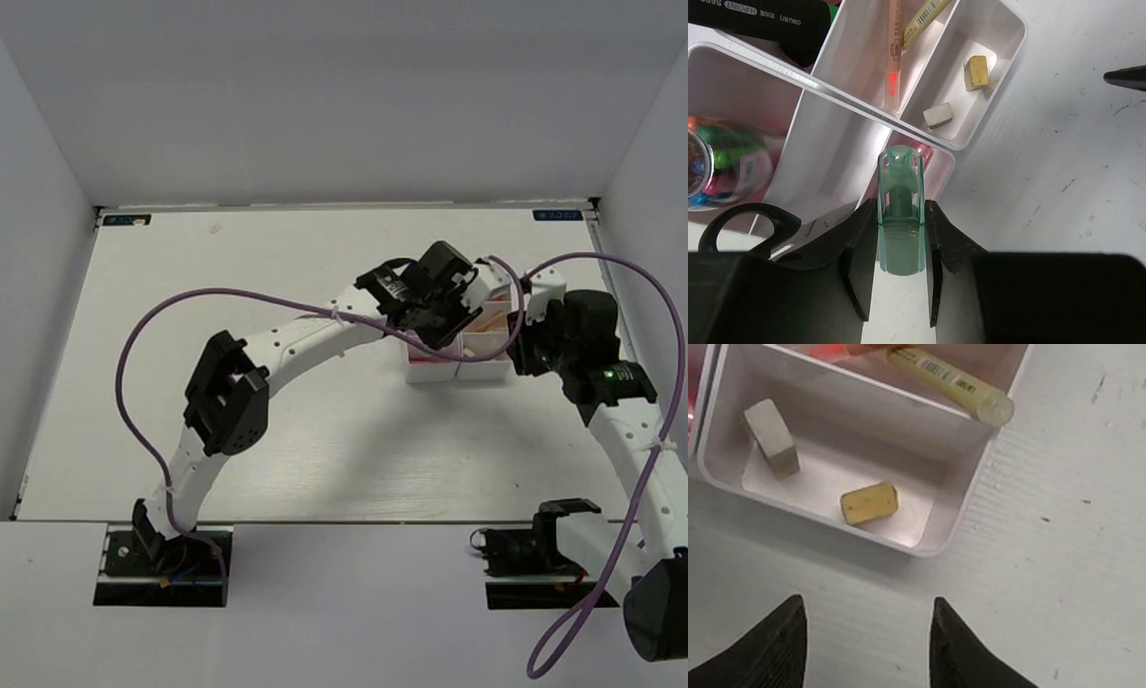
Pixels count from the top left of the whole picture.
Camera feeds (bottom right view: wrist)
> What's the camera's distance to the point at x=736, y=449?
about 263 millimeters
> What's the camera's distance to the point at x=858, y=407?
about 246 millimeters
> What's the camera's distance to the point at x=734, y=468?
about 269 millimeters
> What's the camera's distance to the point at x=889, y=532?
about 295 millimeters
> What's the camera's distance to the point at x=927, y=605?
about 299 millimeters
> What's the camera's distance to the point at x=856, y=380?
about 212 millimeters
